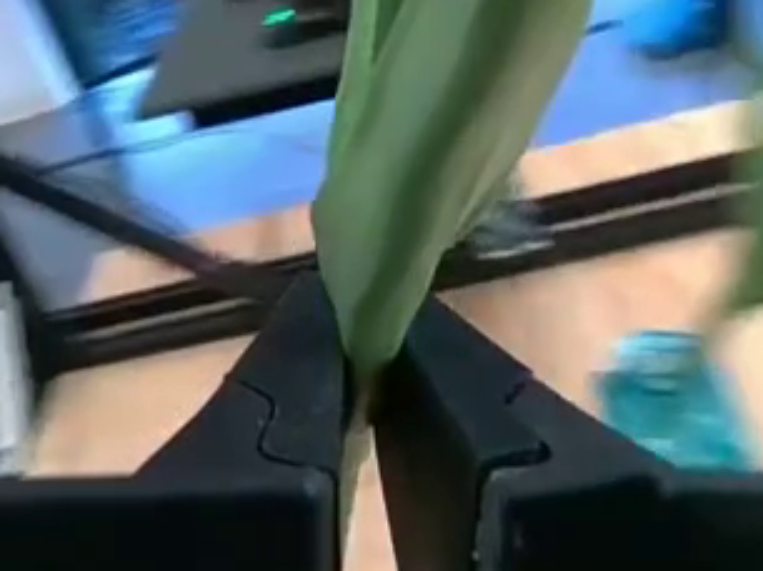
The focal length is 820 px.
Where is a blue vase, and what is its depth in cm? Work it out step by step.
Pixel: (666, 394)
Endpoints: (601, 400), (736, 400)
Apparent size = 736 - 601 = 135 px
Physical size ≈ 6.5 cm
Depth = focal length · physical size / apparent size = 820 · 6.5 / 135 = 39.5 cm
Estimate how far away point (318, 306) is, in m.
0.094
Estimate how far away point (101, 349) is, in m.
0.728
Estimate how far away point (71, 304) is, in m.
0.797
